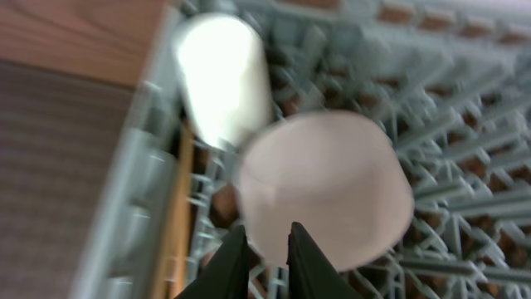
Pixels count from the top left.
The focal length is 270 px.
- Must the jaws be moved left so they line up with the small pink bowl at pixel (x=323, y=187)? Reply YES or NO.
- NO
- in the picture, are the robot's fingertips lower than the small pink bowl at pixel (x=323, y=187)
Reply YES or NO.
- YES
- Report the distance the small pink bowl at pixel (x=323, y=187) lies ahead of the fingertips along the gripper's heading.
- 6.6 cm
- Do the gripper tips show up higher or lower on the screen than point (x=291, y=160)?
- lower
